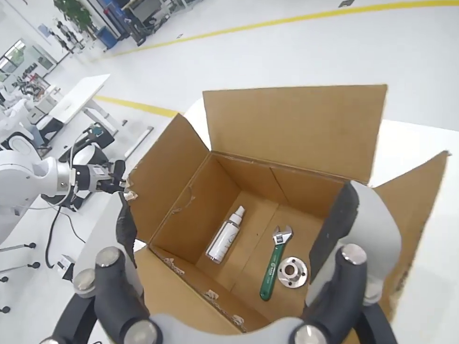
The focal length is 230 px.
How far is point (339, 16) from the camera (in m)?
1.870
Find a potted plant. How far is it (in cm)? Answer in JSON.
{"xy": [73, 7], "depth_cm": 442.6}
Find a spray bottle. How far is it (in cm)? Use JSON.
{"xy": [224, 235], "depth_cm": 50.5}
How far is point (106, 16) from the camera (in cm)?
455.1
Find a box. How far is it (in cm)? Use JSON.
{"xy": [290, 130], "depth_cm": 31.8}
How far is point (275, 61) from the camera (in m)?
1.951
